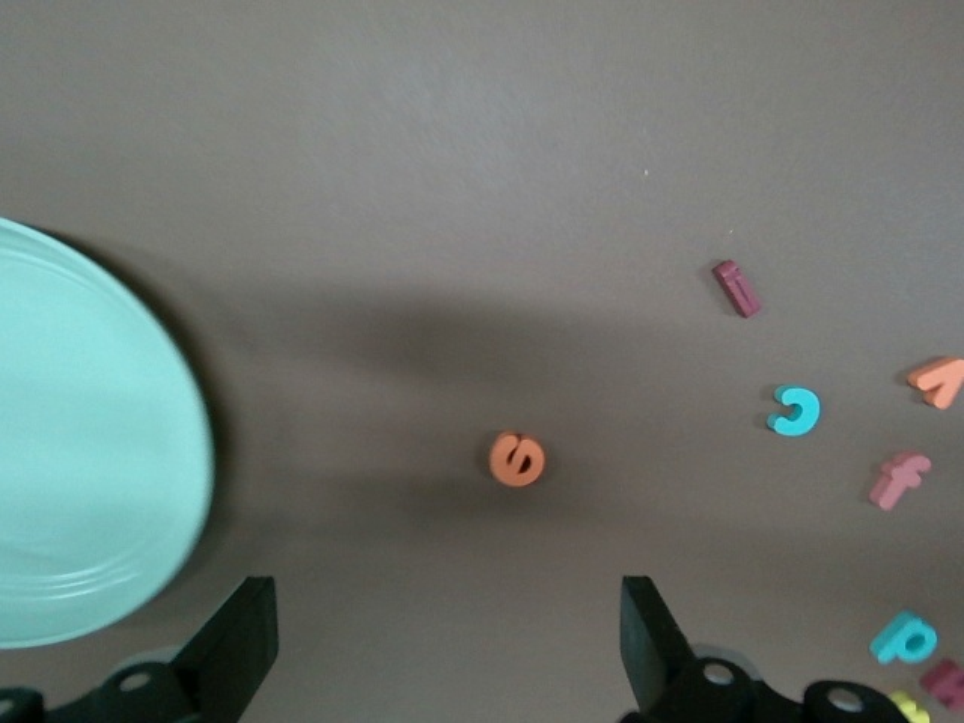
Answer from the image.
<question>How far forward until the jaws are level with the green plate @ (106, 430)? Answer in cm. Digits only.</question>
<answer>10.5</answer>
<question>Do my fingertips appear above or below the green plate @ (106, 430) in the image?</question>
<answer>Below</answer>
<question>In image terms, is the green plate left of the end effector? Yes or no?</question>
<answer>Yes</answer>
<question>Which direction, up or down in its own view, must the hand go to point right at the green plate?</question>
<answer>up</answer>
